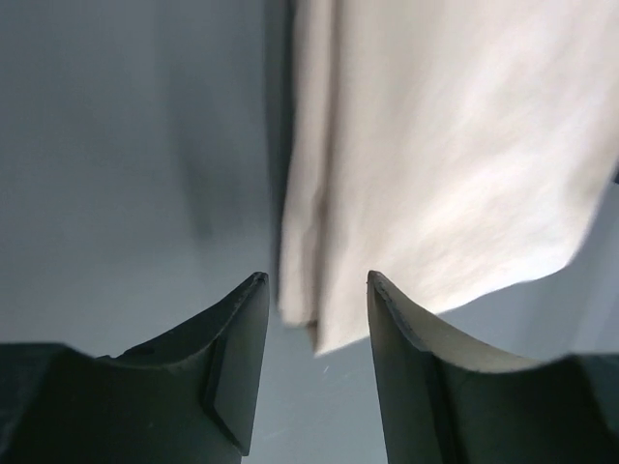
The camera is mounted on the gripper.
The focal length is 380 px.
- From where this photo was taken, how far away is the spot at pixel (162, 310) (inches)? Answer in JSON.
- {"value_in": 6.6}
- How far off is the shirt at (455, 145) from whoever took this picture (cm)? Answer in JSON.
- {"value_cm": 17.4}
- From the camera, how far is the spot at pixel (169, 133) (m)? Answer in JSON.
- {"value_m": 0.141}
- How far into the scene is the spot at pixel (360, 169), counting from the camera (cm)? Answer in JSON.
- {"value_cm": 15.9}
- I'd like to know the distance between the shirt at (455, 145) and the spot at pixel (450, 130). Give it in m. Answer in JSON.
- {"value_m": 0.009}
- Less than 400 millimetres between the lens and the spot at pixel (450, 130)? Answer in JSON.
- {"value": true}
